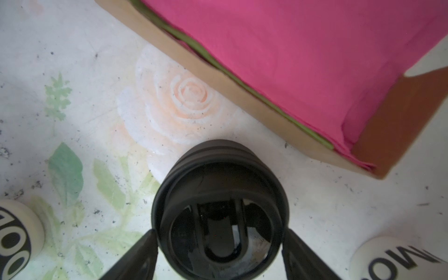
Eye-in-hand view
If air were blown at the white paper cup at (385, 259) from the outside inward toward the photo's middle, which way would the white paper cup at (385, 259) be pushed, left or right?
left
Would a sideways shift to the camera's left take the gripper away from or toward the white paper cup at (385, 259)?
away from
